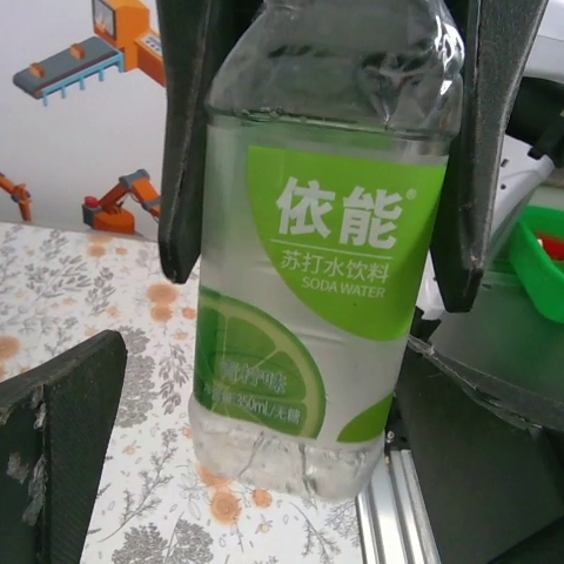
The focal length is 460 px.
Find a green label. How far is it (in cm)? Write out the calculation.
Location: (343, 222)
Opposite edges: (260, 236), (426, 254)
Size in the image = sqrt((426 - 260)^2 + (254 - 236)^2) = 167 px
Actual size ≈ 3.7 cm
Depth = focal length * actual size / size in the image = 460 * 3.7 / 167 = 10.2 cm
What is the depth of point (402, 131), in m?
0.089
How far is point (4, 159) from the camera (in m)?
0.765
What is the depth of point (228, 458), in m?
0.126
